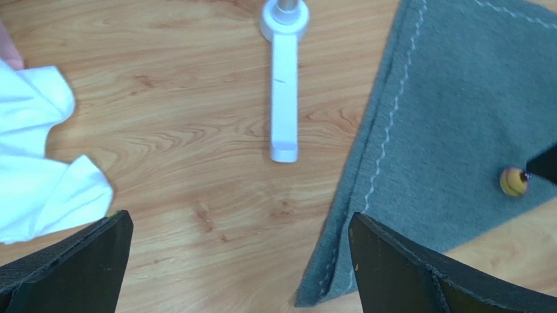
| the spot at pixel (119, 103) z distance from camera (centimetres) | 45 |
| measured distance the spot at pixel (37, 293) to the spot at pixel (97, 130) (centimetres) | 40 |
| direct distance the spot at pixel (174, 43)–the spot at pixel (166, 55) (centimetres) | 2 |
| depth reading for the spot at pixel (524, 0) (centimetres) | 57 |
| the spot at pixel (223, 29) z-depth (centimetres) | 50 |
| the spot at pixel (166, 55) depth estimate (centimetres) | 48 |
